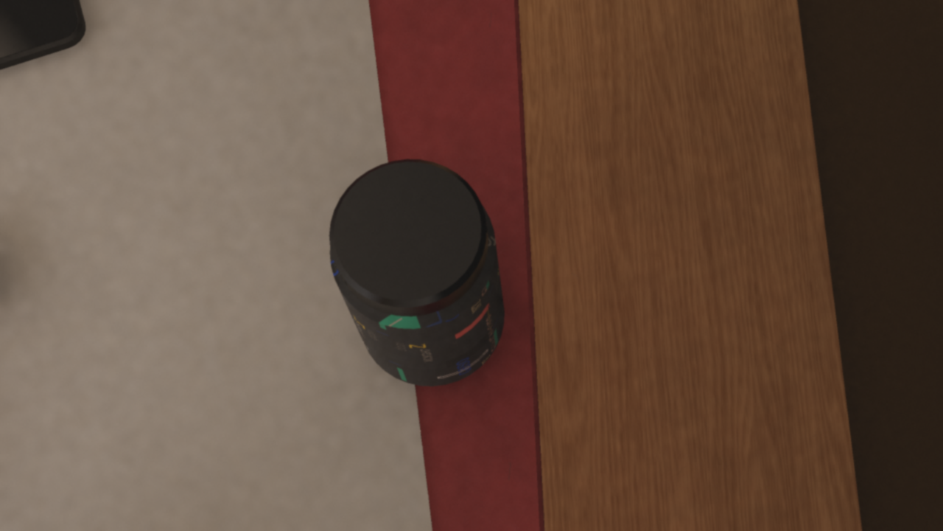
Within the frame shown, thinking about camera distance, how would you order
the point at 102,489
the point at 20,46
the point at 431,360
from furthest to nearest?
the point at 20,46, the point at 102,489, the point at 431,360

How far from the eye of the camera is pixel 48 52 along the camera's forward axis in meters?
0.69

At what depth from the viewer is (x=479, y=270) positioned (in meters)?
0.53

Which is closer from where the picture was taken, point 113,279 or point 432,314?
point 432,314

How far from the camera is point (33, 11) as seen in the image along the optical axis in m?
0.69

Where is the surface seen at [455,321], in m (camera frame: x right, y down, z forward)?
(-0.006, 0.021, 0.546)

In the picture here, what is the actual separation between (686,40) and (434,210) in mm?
955

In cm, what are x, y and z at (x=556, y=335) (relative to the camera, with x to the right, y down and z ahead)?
(7.9, 6.4, 134.5)

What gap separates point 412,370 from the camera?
1.957 ft

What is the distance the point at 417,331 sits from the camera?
21.38 inches

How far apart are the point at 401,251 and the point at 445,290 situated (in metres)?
0.02

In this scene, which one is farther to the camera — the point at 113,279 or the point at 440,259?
the point at 113,279

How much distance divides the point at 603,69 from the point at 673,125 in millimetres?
91

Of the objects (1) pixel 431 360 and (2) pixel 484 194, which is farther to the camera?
(2) pixel 484 194

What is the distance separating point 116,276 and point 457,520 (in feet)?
0.62

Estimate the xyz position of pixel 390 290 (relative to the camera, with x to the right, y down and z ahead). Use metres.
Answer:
(-0.029, 0.009, 0.524)

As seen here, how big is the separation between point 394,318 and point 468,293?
29 millimetres

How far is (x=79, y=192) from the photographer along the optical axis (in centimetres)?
66.5

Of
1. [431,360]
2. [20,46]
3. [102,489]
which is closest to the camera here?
[431,360]

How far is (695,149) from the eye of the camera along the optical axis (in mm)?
1398

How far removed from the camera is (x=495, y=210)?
0.65m

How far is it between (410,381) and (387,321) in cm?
8.1

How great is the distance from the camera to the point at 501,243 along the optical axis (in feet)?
2.12
